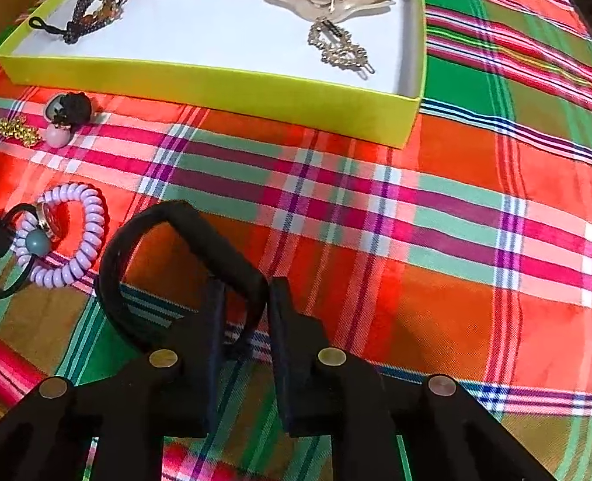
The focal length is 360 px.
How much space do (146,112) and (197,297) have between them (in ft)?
0.348

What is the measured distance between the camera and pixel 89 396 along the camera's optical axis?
67 mm

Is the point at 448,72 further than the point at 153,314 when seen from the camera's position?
Yes

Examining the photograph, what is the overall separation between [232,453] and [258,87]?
0.149 metres

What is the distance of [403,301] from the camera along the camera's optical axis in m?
0.136

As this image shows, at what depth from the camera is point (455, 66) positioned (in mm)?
186

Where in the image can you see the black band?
(181,257)

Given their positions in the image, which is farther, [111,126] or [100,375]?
[111,126]

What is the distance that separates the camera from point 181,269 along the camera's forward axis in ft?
0.460

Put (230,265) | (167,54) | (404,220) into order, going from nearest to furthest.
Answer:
(230,265) < (404,220) < (167,54)

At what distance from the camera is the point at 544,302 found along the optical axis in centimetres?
13.2

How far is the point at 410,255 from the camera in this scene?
14.2cm

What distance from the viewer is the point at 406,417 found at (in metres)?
0.074

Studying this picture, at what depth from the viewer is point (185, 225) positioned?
0.121 metres

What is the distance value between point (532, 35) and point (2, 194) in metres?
0.389

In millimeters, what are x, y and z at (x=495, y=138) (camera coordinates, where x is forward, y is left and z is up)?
(164, -108, 50)

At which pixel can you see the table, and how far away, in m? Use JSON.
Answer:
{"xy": [479, 216], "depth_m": 0.148}

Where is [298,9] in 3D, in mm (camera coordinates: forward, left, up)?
(195, -6, 146)

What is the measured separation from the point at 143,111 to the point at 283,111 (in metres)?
0.079
